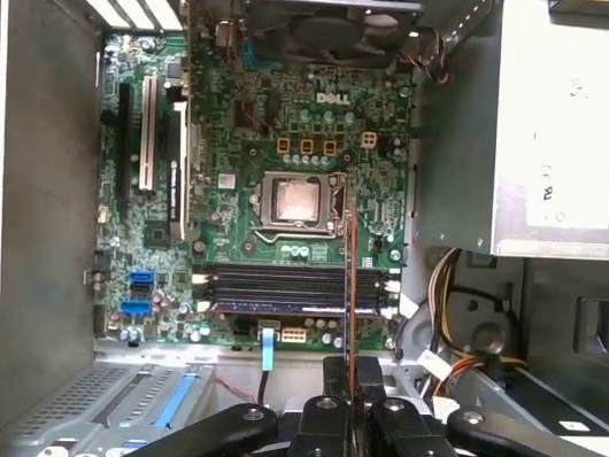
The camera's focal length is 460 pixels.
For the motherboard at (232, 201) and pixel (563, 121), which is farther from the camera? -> motherboard at (232, 201)
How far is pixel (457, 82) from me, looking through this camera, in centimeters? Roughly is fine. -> 28
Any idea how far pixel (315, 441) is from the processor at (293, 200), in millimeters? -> 274
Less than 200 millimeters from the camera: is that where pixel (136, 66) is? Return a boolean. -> false
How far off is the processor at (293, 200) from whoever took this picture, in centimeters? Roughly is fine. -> 36
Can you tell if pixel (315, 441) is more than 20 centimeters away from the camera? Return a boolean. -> false
